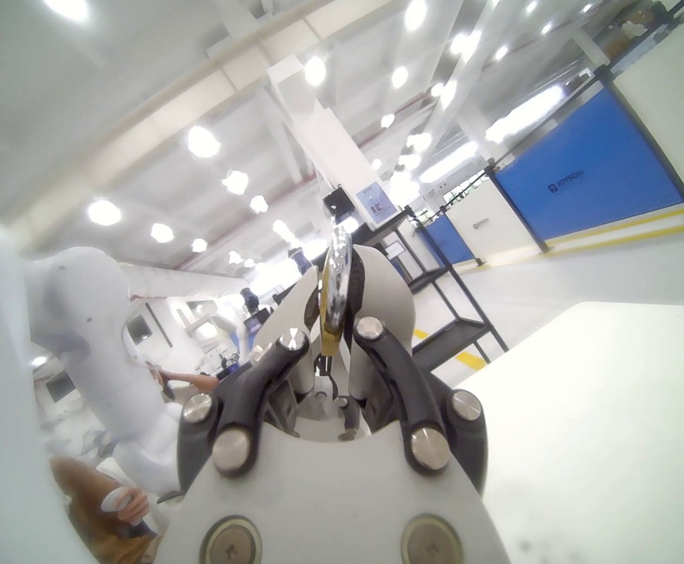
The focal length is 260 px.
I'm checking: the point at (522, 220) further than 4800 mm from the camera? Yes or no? No
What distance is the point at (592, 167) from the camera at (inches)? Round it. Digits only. 76
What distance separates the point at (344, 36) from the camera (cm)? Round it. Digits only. 308
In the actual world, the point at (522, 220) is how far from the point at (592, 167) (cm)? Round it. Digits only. 105
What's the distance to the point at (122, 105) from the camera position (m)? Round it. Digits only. 2.73
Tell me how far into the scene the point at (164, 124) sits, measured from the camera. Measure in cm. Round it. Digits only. 287
